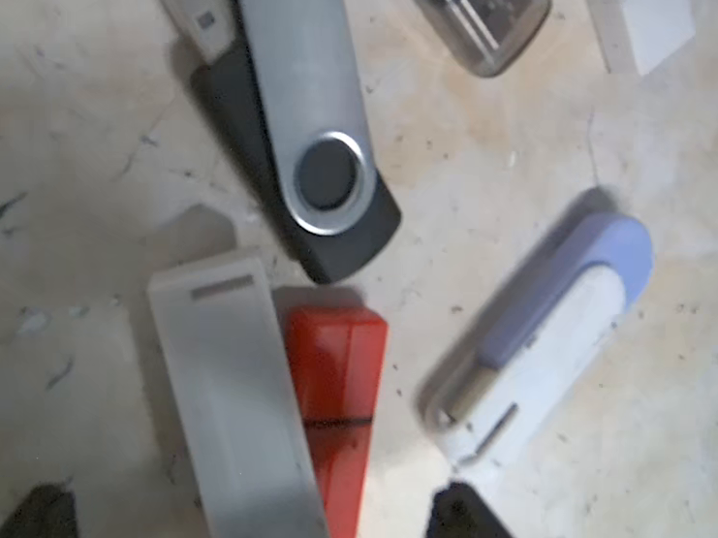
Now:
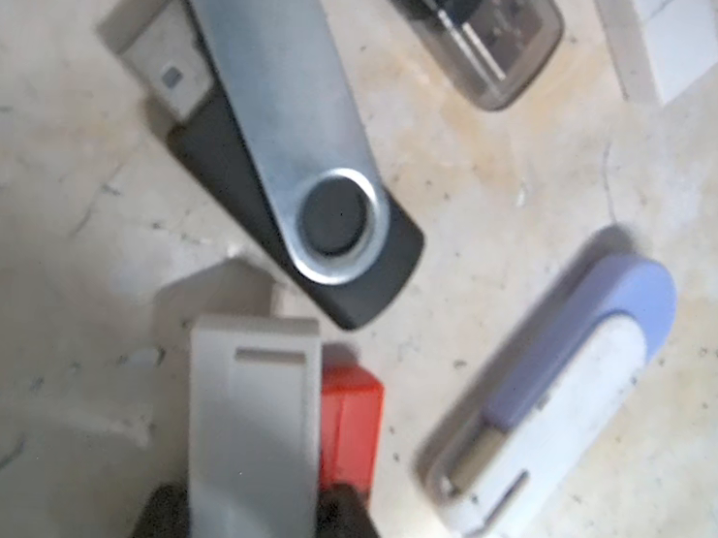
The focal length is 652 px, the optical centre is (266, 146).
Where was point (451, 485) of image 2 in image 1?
[447, 416]
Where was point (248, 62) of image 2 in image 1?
[270, 25]
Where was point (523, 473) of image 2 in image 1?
[513, 406]
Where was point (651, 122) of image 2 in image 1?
[631, 93]
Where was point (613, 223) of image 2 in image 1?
[597, 185]
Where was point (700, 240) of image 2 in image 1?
[677, 204]
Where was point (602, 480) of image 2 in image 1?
[586, 422]
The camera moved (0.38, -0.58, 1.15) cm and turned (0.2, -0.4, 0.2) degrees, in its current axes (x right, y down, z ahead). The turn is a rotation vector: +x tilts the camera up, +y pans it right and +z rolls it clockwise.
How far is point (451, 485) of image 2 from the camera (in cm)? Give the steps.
Match in image 1: (447, 416)
Lens distortion: small, but non-square pixels can throw off triangulation
Depth by eye ≈ 11.2 cm
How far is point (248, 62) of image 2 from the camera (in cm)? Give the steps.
Match in image 1: (270, 25)
Lens distortion: small, but non-square pixels can throw off triangulation
Depth by eye ≈ 8.5 cm
